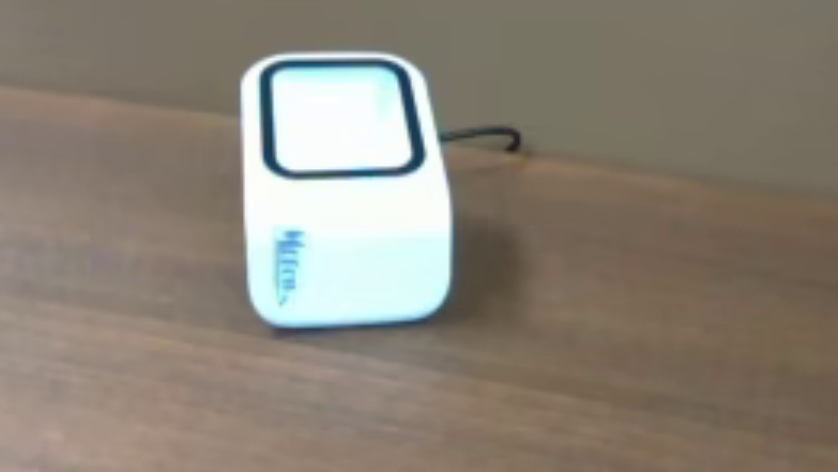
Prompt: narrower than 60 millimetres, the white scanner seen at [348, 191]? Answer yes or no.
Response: no

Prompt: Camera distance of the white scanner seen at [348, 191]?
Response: 447 millimetres

